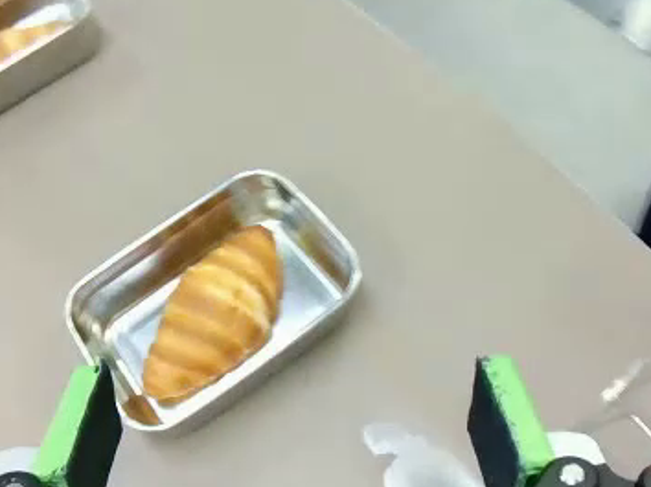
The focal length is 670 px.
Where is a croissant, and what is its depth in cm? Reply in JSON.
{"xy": [219, 317], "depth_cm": 41.0}
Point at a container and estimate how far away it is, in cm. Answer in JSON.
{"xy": [118, 304], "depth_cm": 47.5}
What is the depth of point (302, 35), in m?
0.616
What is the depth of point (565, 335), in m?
0.397
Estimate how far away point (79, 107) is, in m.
0.644
